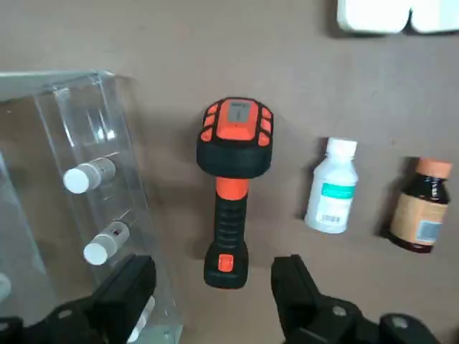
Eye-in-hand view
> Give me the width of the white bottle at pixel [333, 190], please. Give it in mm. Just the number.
41
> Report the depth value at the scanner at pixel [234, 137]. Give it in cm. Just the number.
24.1
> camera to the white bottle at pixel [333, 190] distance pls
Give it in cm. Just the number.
28.5
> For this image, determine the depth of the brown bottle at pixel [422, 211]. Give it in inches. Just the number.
11.3
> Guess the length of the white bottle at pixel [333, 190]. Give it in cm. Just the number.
9.9
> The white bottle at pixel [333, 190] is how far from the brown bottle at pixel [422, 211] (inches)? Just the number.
3.8
